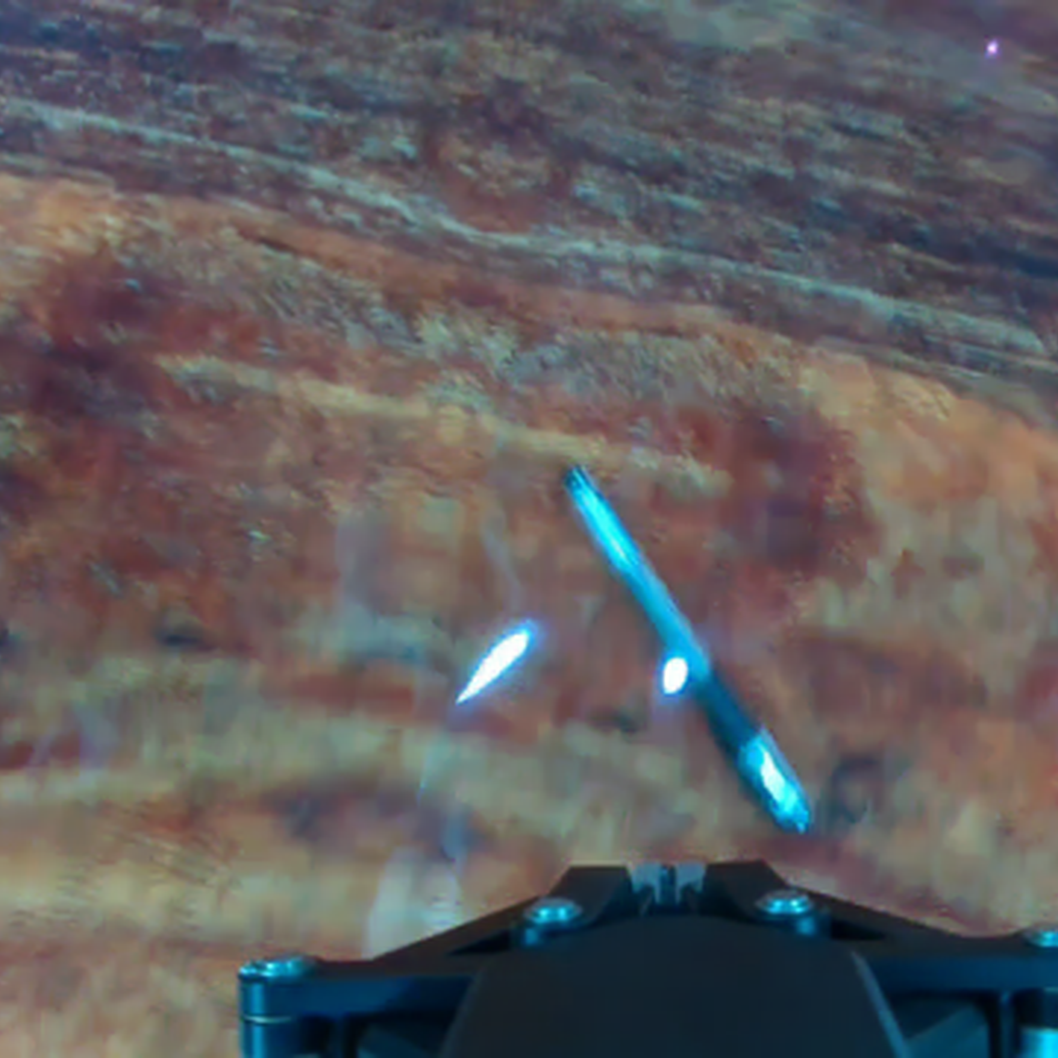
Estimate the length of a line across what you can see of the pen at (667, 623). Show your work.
Actual span: about 15.7 cm
Edge pixels: (568, 474), (806, 831)
Span in the image = sqrt((806 - 568)^2 + (831 - 474)^2) = 429 px
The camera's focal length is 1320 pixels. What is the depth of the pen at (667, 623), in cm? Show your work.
Depth = focal length * actual span / span in the image = 1320 * 15.7 / 429 = 48.3 cm
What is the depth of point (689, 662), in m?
0.470
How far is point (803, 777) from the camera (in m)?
0.483
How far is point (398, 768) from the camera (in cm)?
47.1
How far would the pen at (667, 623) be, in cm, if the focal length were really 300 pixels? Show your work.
Depth = focal length * actual span / span in the image = 300 * 15.7 / 429 = 11.0 cm
